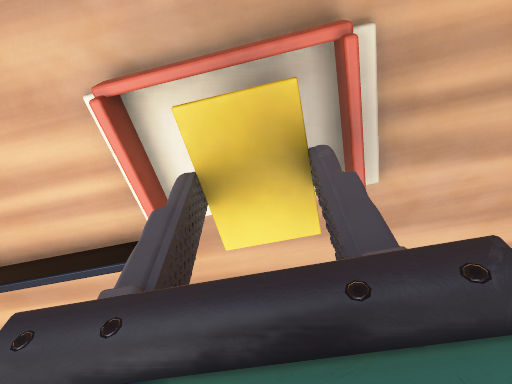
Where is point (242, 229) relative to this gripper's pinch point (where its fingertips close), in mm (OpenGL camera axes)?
(-7, -28, -14)

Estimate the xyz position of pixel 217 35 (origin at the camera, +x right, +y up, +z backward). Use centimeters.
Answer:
(-2.1, 8.6, -16.8)

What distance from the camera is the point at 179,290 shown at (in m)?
0.07

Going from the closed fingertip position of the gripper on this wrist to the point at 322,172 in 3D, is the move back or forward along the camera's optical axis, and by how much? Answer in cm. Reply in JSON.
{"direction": "back", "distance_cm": 3.1}

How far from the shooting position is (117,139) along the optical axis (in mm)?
168

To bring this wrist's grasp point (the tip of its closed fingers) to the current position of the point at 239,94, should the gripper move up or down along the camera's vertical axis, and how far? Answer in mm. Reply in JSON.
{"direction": "up", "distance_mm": 33}

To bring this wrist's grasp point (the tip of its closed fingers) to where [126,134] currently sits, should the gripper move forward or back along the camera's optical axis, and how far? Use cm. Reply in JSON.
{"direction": "forward", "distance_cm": 2.4}

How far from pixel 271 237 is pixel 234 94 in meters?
0.08

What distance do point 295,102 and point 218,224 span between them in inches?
2.97

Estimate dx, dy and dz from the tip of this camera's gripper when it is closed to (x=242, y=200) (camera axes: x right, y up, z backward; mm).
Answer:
(-7, -12, -4)

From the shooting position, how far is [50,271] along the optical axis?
235 mm

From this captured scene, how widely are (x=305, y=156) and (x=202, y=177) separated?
51mm

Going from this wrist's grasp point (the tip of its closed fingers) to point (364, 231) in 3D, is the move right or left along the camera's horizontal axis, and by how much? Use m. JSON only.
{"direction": "right", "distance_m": 0.031}

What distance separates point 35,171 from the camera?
211mm

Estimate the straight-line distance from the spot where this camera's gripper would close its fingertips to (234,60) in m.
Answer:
0.06

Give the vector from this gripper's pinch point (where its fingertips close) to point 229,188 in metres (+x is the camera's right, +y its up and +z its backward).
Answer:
(-0.013, -0.006, 0.000)

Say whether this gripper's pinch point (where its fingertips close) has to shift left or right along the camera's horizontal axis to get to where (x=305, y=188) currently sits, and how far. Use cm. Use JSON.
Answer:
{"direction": "right", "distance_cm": 2.5}

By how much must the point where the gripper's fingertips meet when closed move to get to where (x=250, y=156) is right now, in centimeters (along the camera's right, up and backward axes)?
(-0.2, 0.9, 0.9)

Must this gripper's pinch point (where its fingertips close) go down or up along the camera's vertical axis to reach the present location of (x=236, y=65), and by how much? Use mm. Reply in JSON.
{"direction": "up", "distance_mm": 63}

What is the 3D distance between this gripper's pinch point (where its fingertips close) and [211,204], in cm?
2.7
